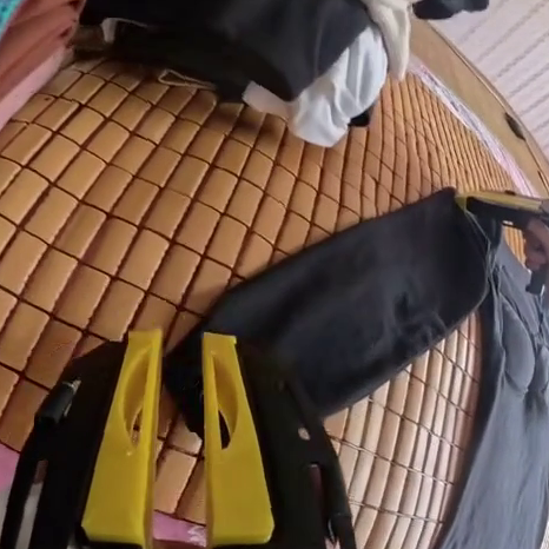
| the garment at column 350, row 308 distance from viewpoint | 10.5 inches |
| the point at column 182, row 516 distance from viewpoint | 6.3 inches |
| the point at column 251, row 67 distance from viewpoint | 8.5 inches |
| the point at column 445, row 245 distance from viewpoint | 15.2 inches |
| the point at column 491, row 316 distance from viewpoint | 15.8 inches |
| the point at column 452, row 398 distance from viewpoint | 12.8 inches |
